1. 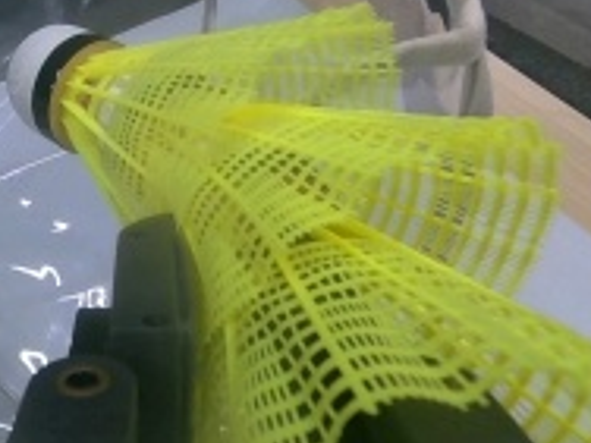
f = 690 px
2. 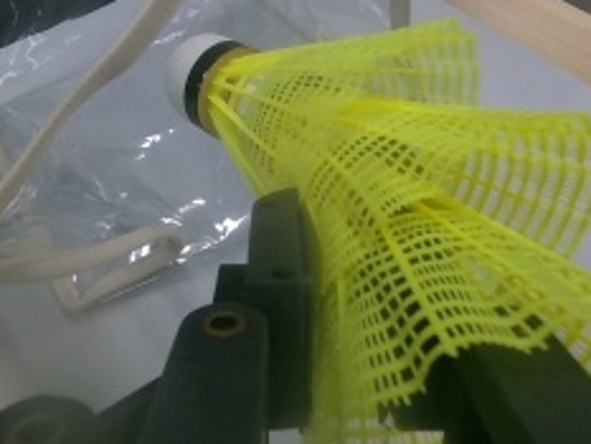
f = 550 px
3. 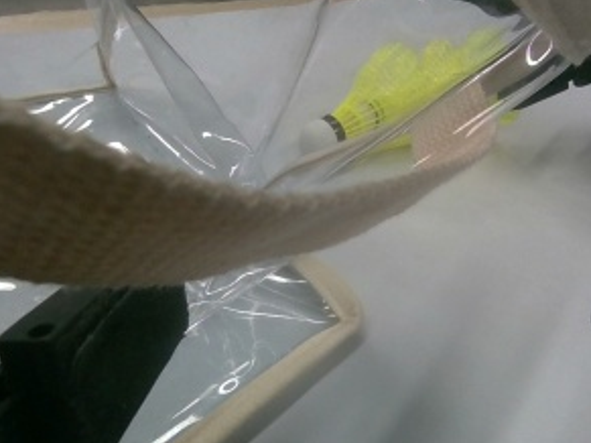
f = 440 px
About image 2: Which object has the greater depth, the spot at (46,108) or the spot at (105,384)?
It would be the spot at (46,108).
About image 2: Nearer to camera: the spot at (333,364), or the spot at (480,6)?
The closer one is the spot at (333,364).
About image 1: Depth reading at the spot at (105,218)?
Somewhere near 0.376 m.
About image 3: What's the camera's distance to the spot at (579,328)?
About 0.186 m from the camera.
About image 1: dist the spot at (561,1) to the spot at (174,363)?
That's roughly 1.864 m.
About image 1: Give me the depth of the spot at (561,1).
1.754 m, roughly.
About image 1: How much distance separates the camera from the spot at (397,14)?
Around 0.261 m.
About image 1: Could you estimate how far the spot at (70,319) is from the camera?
Looks like 0.335 m.
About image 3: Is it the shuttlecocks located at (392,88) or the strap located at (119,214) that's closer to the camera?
The closer one is the strap.
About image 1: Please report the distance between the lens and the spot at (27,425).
I'd estimate 0.060 m.
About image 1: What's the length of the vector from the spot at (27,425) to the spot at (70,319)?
~0.291 m
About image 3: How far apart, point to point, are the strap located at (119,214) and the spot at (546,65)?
The distance is about 0.120 m.
